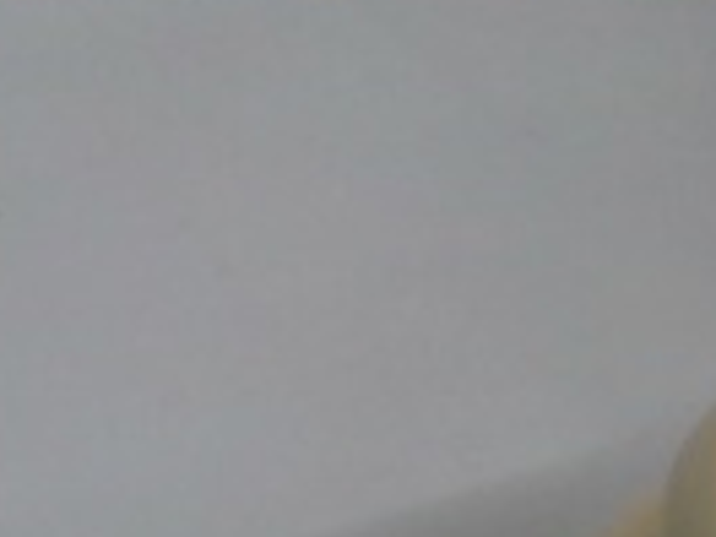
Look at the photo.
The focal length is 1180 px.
[request] Now determine: the spot at pixel (51, 170) or the spot at pixel (577, 252), which is farther from the camera?
[reply] spot at pixel (577, 252)
[request] What's the camera-distance offset of the spot at pixel (653, 235) beyond the spot at pixel (604, 414) (mm)? Number only.
[reply] 72
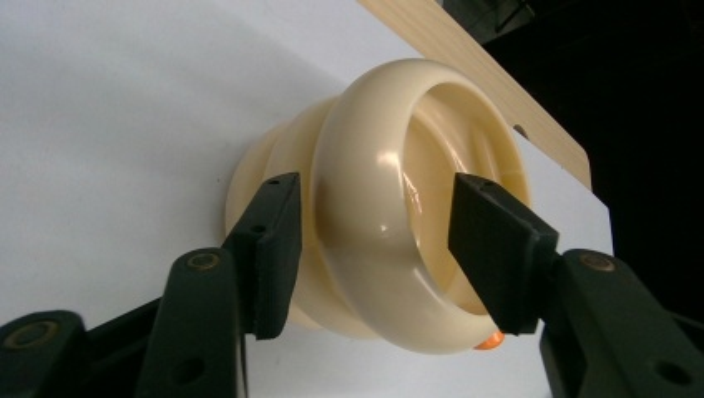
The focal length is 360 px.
[request] Now determine: the spot at pixel (229, 277) or the cream holder at (391, 224), which is farther from the camera?
[reply] cream holder at (391, 224)
[request] What's the camera-distance offset of the spot at pixel (366, 52) beyond the spot at pixel (339, 131) (mm)? Number only.
[reply] 146
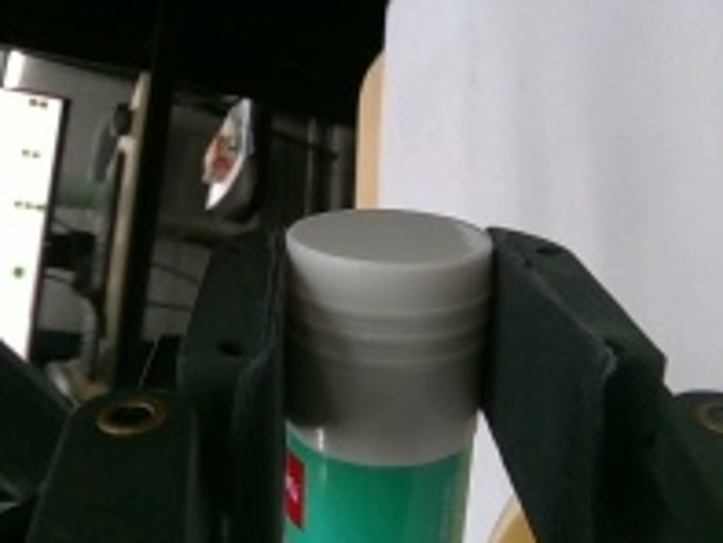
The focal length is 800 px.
[request] Now determine: the spot at pixel (104, 207) or the white cap at (387, 280), which is farther from the camera?
[reply] spot at pixel (104, 207)
[request] What's the camera-distance offset of the spot at pixel (38, 317) beyond the spot at pixel (486, 258) (mm)? Number only.
[reply] 1419
